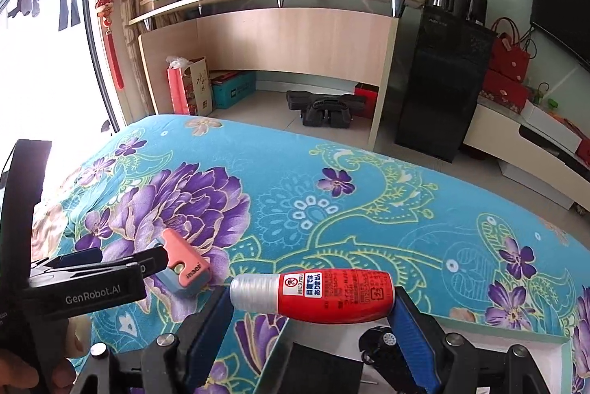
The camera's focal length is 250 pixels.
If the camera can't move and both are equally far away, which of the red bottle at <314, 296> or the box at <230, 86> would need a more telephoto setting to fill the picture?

the red bottle

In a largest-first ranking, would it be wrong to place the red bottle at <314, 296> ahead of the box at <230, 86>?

yes

